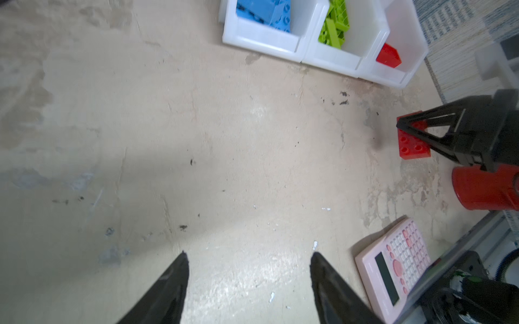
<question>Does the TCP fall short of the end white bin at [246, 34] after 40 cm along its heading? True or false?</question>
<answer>False.</answer>
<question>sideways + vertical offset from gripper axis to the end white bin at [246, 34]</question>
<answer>Left: 0.1 cm, then up: 11.4 cm.</answer>
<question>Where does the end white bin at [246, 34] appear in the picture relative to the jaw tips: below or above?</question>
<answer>Above.</answer>
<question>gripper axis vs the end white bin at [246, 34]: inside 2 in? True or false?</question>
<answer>False.</answer>
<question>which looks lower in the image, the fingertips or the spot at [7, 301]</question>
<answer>The spot at [7, 301].</answer>
